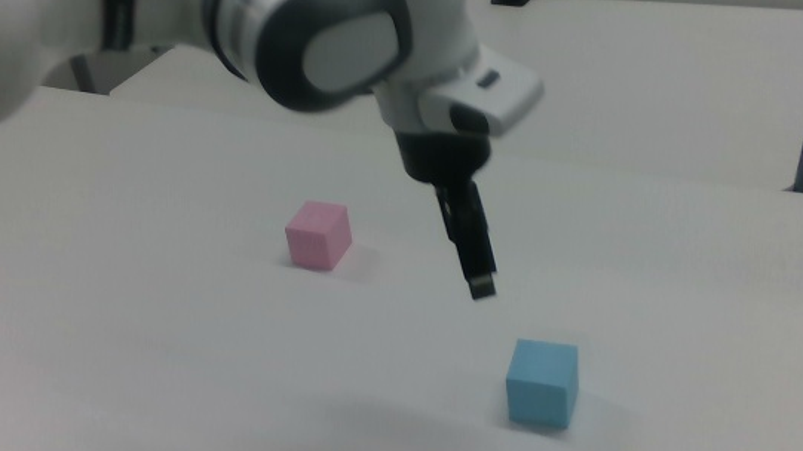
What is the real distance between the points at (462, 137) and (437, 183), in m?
0.04
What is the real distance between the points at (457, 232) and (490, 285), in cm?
8.4
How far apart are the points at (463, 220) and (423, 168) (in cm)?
5.2
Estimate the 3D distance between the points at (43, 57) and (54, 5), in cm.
4.4
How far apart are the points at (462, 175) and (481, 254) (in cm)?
7.1
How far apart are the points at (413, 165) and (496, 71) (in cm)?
10.5
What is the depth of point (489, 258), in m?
0.71
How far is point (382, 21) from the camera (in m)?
0.60
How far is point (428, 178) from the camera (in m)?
0.72
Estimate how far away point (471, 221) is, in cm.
69.8
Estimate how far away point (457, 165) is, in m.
0.70
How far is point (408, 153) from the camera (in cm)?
71.1
